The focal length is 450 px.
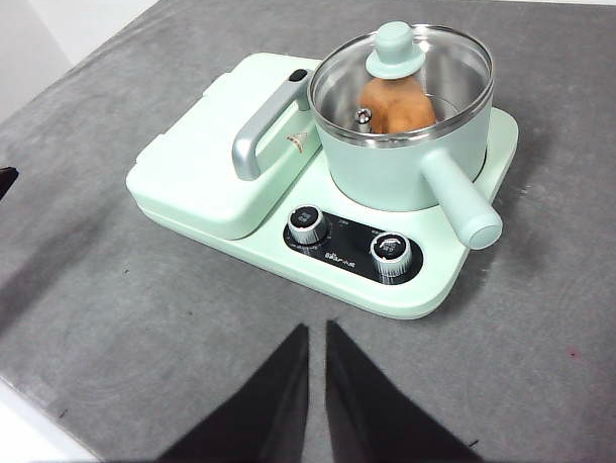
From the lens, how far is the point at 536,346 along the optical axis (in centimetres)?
36.8

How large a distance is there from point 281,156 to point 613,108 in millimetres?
376

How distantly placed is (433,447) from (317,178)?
40.9 cm

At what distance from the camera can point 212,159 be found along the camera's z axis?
18.61 inches

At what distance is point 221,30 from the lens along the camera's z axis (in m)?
0.847

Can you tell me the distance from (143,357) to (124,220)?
20.2cm

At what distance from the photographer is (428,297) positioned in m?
0.357

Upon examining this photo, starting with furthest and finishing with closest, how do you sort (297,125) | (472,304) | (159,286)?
(159,286) → (297,125) → (472,304)

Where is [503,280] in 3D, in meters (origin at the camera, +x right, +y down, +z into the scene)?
(0.176, 0.044, 0.410)

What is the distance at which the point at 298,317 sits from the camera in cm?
43.5

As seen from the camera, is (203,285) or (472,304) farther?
(203,285)

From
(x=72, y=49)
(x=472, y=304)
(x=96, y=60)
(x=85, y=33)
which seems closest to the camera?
(x=472, y=304)

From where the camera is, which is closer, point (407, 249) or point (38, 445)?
point (407, 249)

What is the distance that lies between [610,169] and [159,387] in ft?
1.603

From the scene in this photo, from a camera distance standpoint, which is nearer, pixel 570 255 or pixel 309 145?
pixel 570 255

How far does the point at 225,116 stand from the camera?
0.514 m

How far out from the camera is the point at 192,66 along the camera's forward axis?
78.7cm

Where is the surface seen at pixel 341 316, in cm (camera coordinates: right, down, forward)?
(3.2, 8.0, 42.5)

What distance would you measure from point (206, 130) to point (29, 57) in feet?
4.171

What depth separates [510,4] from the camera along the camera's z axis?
0.680 m

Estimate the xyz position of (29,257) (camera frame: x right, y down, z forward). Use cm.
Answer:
(-34.9, 3.2, 58.0)

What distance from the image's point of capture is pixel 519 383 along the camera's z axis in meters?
0.354

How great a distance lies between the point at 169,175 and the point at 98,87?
0.456 meters
